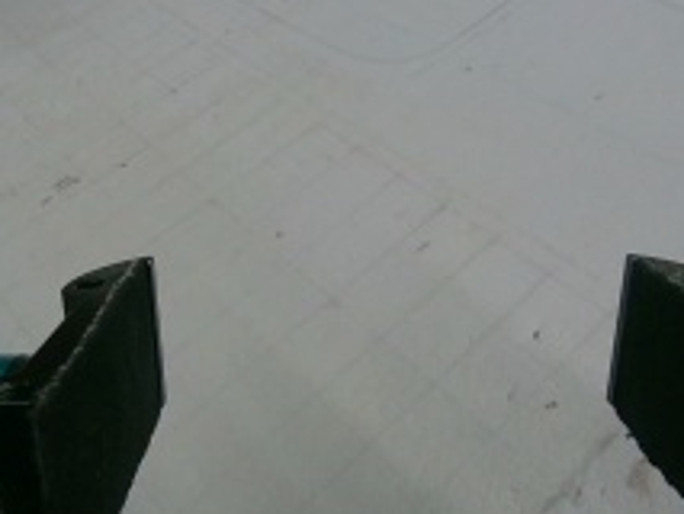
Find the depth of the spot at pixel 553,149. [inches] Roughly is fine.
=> The spot at pixel 553,149 sits about 9 inches away.
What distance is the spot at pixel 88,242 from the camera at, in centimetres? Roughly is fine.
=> Roughly 22 centimetres.
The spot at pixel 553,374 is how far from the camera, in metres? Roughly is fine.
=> Maybe 0.18 metres.
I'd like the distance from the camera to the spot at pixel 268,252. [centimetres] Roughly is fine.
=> I'd estimate 21 centimetres.
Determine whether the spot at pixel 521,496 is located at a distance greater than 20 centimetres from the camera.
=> no
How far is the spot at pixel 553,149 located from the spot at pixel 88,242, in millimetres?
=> Around 154 millimetres, point to point.
